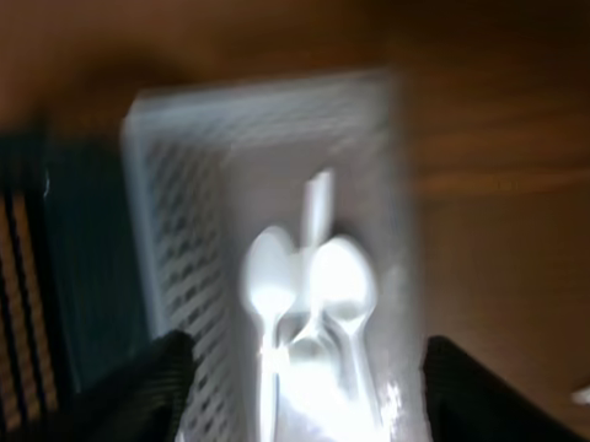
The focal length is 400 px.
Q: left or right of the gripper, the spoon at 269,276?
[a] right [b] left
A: [b]
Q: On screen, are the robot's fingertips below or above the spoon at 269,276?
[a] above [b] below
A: [b]
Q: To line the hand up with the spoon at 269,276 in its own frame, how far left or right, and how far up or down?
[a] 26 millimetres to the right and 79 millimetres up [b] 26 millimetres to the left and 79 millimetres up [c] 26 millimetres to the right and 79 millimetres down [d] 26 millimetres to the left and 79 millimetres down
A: [d]
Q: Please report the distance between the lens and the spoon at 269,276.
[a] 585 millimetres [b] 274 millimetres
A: [b]
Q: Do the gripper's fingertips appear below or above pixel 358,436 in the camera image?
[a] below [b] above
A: [b]
